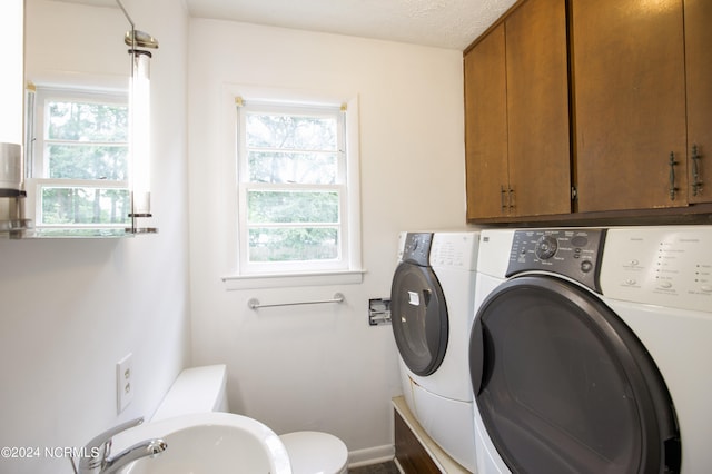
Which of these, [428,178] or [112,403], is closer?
[112,403]

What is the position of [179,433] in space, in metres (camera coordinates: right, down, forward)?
(-0.50, 0.55, 0.84)

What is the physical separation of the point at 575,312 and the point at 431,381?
0.83 meters

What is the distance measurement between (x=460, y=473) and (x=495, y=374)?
53 centimetres

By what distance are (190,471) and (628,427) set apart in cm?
110

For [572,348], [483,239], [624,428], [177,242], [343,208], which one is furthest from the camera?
[343,208]

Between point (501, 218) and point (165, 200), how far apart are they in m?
1.72

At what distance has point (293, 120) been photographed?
1.83 metres

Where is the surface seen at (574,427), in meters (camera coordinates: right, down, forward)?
(0.58, 0.51, 0.79)

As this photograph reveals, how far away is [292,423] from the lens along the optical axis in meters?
1.71

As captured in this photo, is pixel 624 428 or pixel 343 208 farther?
pixel 343 208

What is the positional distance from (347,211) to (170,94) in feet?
3.47

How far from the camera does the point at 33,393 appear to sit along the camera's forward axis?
56cm

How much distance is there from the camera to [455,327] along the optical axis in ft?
4.11

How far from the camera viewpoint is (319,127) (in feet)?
6.14

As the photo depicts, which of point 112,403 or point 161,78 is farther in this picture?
point 161,78

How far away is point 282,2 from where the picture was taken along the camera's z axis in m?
1.53

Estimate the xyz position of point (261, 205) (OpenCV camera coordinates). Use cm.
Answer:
(-56, -19, 177)

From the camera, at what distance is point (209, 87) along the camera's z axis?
1.64 metres

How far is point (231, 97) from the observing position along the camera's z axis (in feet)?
5.45

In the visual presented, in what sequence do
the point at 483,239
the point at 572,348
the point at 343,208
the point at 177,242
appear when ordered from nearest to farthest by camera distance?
the point at 572,348 → the point at 483,239 → the point at 177,242 → the point at 343,208

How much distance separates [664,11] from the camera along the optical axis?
3.18ft

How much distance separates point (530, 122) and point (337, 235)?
3.95ft
